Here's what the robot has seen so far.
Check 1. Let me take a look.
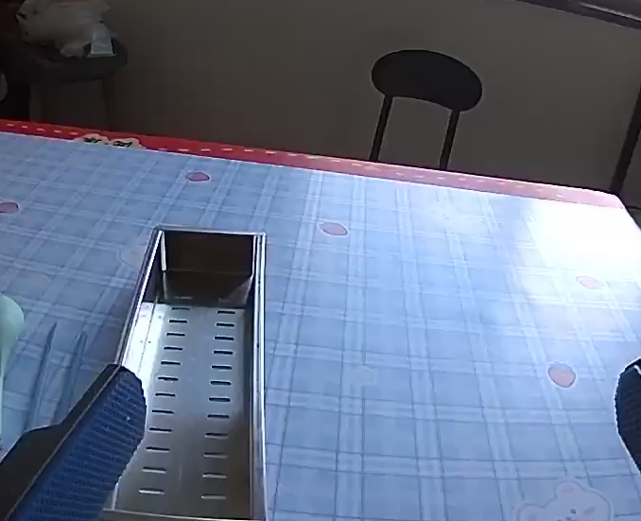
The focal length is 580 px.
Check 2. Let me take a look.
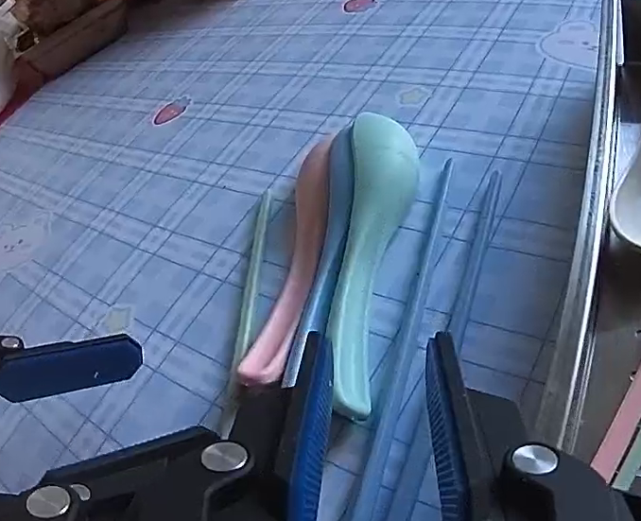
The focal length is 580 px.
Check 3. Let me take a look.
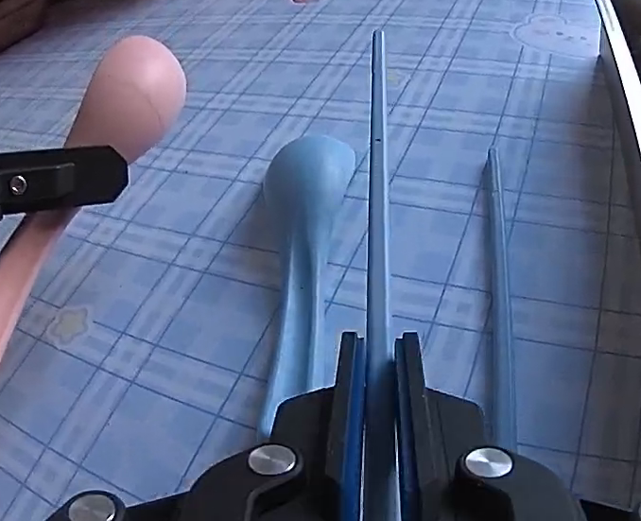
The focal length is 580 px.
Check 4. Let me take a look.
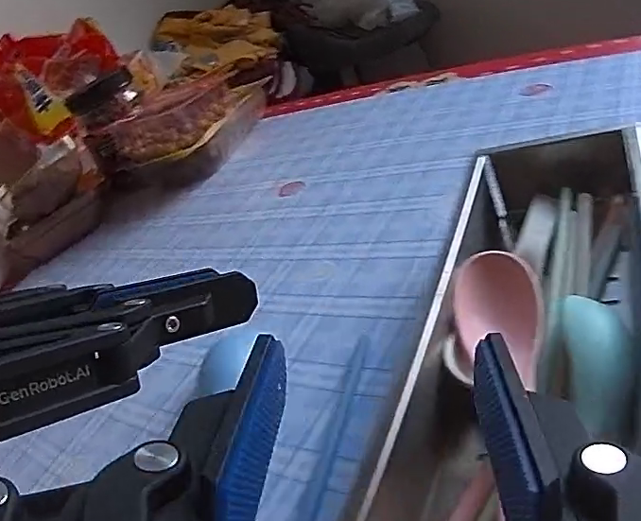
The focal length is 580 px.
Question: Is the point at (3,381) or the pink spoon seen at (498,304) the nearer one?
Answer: The point at (3,381) sits closer.

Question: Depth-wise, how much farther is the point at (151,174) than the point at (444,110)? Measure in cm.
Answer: About 12.5 cm further away.

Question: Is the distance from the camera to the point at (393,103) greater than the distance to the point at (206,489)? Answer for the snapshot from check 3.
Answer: Yes.

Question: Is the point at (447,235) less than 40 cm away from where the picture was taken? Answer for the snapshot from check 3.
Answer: Yes.

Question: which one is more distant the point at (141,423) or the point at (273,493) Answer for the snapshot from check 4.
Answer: It's the point at (141,423).

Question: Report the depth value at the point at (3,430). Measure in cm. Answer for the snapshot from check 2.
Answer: Around 23.9 cm.

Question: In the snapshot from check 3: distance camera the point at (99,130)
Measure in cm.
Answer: The camera is 18.4 cm from the point at (99,130).

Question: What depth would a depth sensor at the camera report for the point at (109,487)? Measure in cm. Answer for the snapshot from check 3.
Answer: It's roughly 15.9 cm from the lens.

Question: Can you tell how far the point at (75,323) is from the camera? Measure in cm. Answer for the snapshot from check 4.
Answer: Looks like 15.7 cm.

